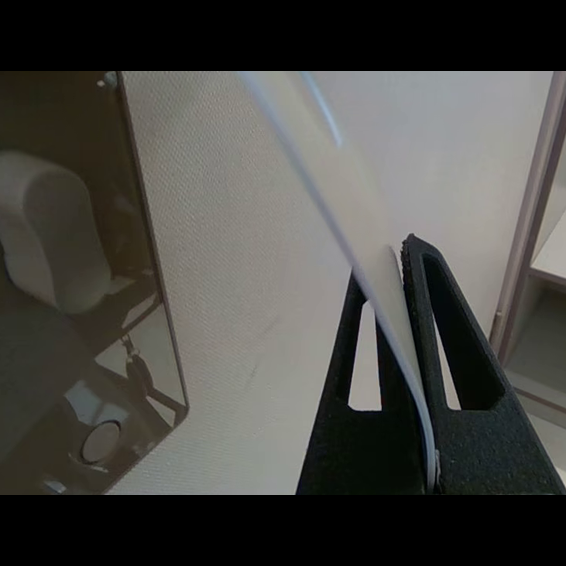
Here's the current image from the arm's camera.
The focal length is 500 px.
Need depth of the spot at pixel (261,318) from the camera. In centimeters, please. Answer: 27.8
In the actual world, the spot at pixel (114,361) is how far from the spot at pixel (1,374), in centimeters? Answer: 4.2
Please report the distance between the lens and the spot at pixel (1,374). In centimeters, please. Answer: 15.8
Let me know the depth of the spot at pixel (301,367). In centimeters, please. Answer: 33.5
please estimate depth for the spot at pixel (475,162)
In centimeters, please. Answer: 53.9
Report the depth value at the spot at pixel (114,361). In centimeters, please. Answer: 19.6
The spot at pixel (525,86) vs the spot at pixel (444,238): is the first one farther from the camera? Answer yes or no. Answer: Yes
